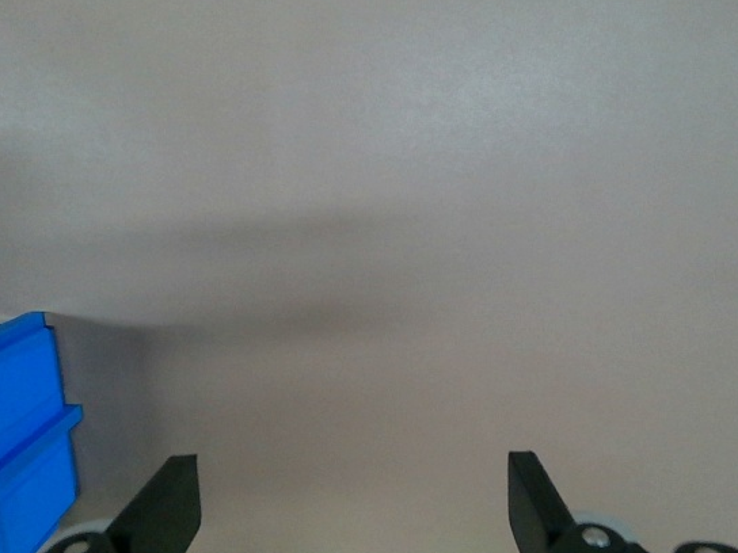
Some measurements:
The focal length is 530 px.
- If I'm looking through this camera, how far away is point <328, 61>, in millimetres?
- ~522 mm.
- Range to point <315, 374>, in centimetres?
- ~60 cm.
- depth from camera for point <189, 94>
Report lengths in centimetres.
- ~54 cm.
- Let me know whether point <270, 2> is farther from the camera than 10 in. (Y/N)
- Y.
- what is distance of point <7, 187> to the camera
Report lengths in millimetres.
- ~570 mm.
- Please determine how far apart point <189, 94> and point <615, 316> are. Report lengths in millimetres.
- ~510 mm.
